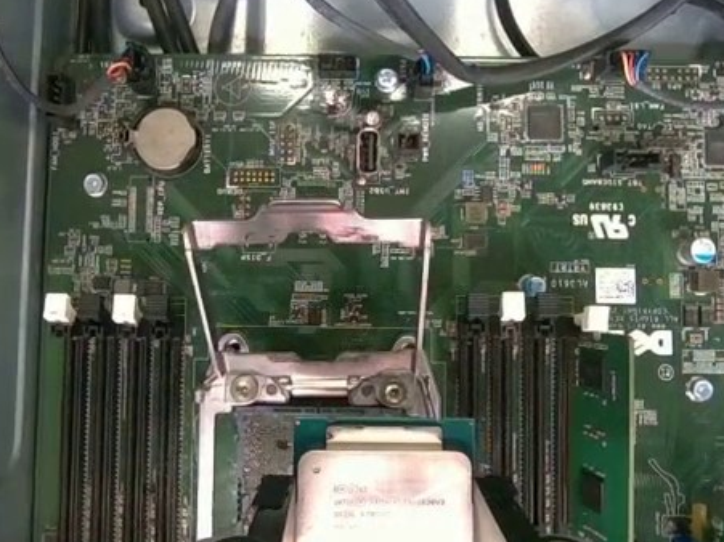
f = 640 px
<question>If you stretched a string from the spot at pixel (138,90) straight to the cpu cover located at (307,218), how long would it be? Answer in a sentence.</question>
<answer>Measured in 3D, the distance from the spot at pixel (138,90) to the cpu cover located at (307,218) is 6.9cm.</answer>
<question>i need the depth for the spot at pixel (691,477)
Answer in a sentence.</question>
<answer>The z-distance from the camera to the spot at pixel (691,477) is 20.3cm.</answer>
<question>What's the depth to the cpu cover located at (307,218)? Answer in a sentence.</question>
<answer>Measured from the camera, the cpu cover located at (307,218) is 20.4cm away.</answer>
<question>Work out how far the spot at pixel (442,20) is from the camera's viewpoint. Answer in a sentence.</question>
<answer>Looking through the camera, the spot at pixel (442,20) is about 22.2cm away.</answer>
